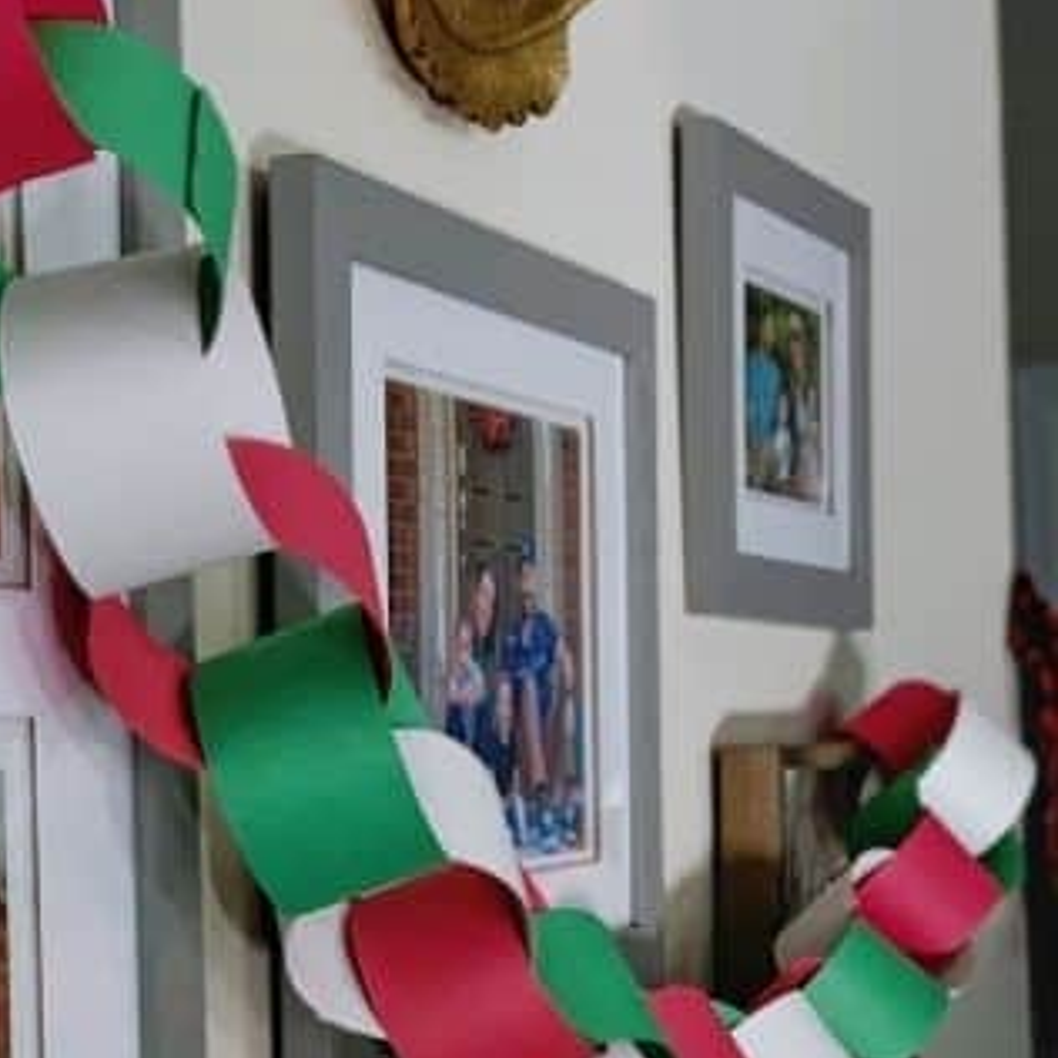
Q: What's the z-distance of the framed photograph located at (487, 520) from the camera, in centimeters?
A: 115.3 cm
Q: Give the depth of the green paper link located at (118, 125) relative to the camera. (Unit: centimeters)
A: 88.3 cm
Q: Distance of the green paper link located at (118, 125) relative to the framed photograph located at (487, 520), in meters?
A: 0.293 m
